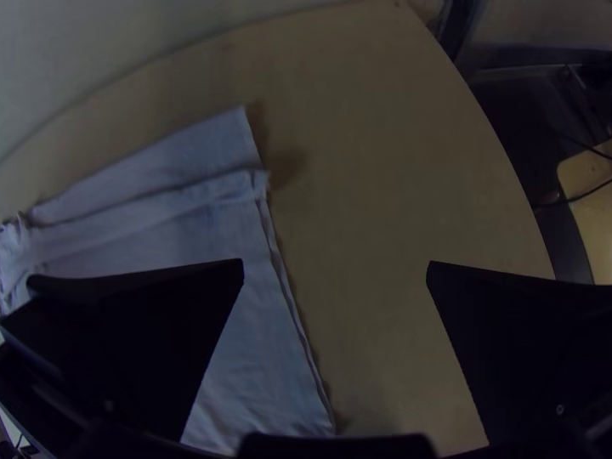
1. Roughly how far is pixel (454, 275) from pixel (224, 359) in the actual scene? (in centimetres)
Around 26.2 centimetres.
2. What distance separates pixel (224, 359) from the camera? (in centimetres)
Roughly 27.5 centimetres from the viewpoint.
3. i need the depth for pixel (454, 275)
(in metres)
Roughly 0.084 metres.
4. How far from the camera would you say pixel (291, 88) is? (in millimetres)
336 millimetres or so.
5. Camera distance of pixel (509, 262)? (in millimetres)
265 millimetres from the camera.
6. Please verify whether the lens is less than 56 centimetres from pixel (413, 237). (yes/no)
yes
